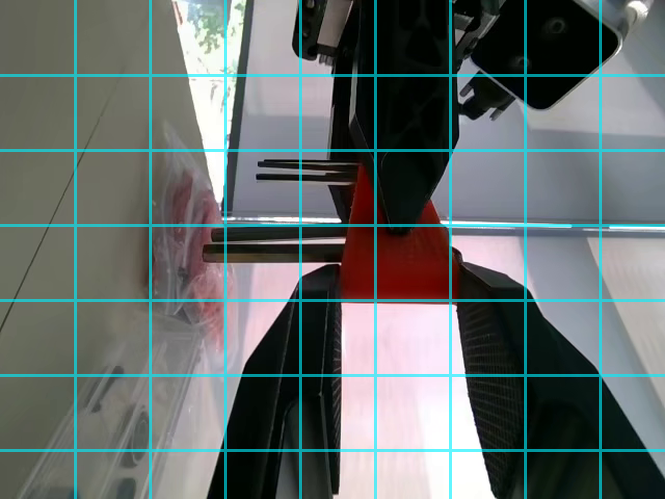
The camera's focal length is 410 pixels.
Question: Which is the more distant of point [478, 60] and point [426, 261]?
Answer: Point [478, 60] is further.

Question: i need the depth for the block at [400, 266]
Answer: The camera is 9.2 cm from the block at [400, 266].

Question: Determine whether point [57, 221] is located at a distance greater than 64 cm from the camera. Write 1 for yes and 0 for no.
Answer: 0

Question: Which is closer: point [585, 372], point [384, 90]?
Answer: Point [585, 372] is nearer.

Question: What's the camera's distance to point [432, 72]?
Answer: Point [432, 72] sits about 9.1 cm away.

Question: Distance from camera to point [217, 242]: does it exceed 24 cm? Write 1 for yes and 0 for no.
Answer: 0

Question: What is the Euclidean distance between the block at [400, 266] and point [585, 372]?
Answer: That's roughly 4.1 cm.

